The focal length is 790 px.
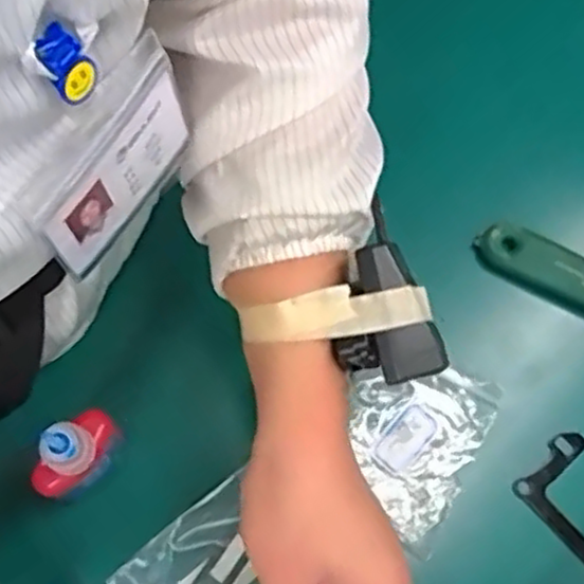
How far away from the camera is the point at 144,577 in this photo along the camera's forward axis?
49.0 cm

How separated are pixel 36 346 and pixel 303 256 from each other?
157 millimetres

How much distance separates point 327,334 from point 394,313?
34 mm

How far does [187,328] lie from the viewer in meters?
0.624

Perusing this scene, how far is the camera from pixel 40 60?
0.286 m

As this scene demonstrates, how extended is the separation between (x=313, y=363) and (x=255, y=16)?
0.552ft

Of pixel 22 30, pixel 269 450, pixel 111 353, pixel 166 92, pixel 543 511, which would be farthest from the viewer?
pixel 111 353

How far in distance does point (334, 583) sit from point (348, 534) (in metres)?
0.027

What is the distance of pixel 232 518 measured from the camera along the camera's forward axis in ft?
1.625

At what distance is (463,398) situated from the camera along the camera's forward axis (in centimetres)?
54.0

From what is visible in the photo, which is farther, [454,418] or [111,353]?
[111,353]

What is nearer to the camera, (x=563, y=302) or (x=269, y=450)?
(x=269, y=450)

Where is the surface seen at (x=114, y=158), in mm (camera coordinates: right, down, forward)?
(-80, -60, 355)

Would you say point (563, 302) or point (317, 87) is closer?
point (317, 87)

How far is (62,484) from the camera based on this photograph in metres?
0.431

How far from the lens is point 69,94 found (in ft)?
0.995

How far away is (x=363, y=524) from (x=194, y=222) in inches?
7.16

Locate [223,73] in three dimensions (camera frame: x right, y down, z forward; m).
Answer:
(-0.035, -0.109, 0.403)

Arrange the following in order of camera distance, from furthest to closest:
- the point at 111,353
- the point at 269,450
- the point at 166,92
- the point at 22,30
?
the point at 111,353
the point at 269,450
the point at 166,92
the point at 22,30

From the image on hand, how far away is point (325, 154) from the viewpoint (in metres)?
0.398

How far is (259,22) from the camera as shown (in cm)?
37.7

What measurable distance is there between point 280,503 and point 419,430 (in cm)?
16.3

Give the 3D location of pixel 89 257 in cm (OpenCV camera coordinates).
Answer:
(-9.8, -1.7, 37.6)
